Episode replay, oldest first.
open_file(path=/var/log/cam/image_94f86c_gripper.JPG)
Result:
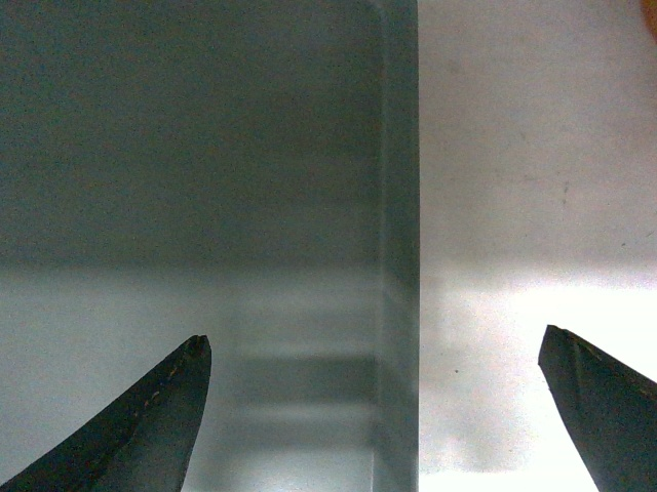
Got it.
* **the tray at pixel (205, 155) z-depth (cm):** 13.0
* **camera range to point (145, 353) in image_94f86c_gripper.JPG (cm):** 11.8
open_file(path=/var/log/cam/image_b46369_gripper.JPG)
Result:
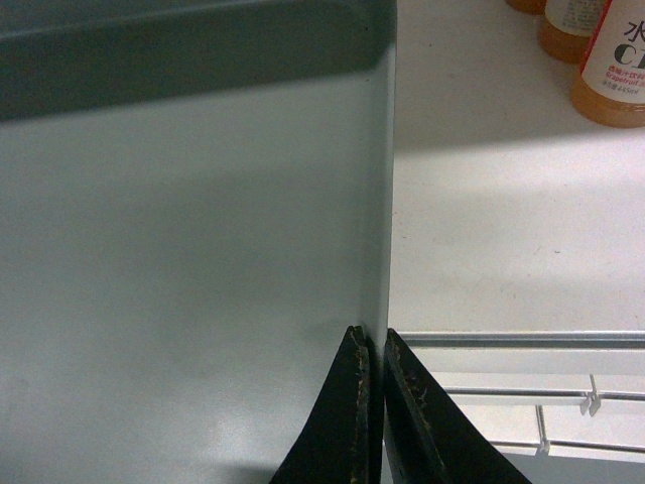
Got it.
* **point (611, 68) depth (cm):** 23.5
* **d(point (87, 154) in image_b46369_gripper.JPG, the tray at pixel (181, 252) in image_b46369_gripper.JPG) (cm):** 5.8
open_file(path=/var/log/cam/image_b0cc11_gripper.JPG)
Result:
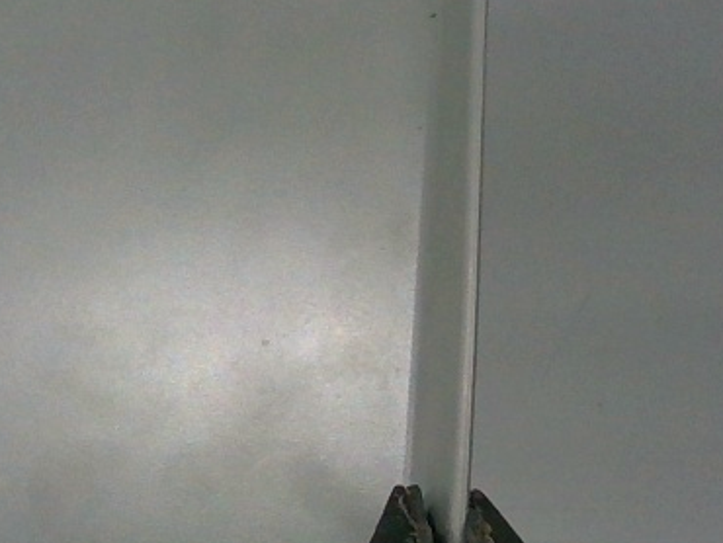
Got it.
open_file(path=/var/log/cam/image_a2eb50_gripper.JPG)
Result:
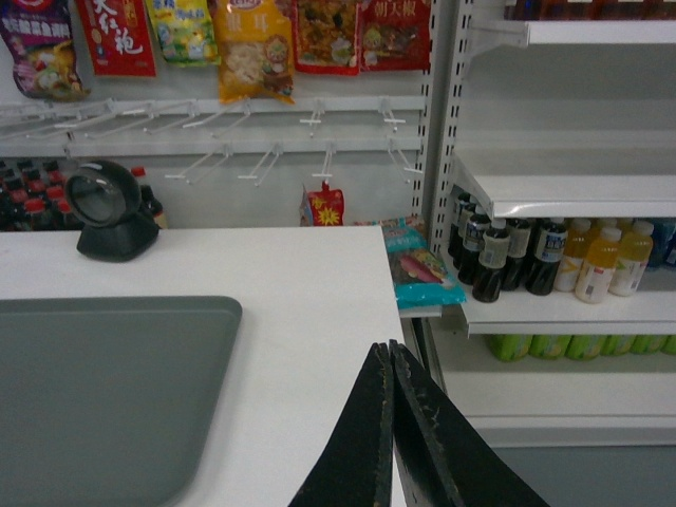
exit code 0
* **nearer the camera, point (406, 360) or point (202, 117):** point (406, 360)
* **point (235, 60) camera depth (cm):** 89.5
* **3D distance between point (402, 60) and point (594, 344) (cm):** 86.2
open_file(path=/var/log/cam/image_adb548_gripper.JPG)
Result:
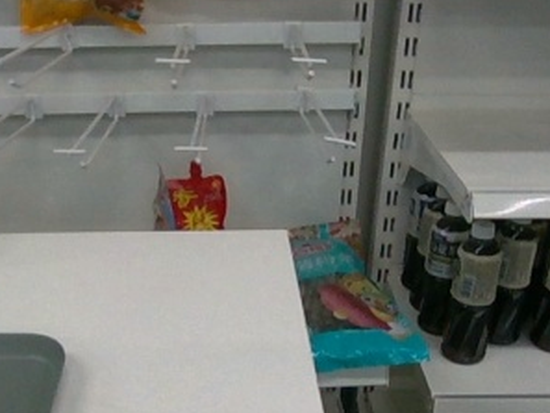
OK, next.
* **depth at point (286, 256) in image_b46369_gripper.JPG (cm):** 11.5
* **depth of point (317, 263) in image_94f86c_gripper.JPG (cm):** 12.1
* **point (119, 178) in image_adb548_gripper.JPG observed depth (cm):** 114.6
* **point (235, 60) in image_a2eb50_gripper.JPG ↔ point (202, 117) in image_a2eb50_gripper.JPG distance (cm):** 16.6
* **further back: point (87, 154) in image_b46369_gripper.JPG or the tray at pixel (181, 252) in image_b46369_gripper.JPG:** point (87, 154) in image_b46369_gripper.JPG
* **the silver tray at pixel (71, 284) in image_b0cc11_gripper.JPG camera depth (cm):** 12.5
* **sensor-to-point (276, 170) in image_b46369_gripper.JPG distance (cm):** 12.6
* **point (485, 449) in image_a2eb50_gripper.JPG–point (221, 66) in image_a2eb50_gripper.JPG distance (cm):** 99.9
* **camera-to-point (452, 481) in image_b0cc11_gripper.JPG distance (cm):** 8.9
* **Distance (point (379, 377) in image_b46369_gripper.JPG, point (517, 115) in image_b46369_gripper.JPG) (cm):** 25.9
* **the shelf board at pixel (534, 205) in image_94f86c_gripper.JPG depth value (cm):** 12.9
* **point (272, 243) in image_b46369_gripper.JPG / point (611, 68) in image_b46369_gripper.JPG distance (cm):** 24.0
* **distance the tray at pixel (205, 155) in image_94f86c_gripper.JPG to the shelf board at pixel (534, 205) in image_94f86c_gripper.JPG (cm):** 10.5
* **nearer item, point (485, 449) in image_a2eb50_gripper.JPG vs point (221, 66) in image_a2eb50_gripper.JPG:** point (485, 449) in image_a2eb50_gripper.JPG
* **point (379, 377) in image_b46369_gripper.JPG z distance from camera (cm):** 8.8
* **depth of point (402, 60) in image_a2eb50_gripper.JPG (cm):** 90.3
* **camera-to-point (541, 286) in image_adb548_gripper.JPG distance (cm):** 103.6
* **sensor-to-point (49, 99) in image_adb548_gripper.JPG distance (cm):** 108.3
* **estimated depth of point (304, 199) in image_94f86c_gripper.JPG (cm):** 12.6
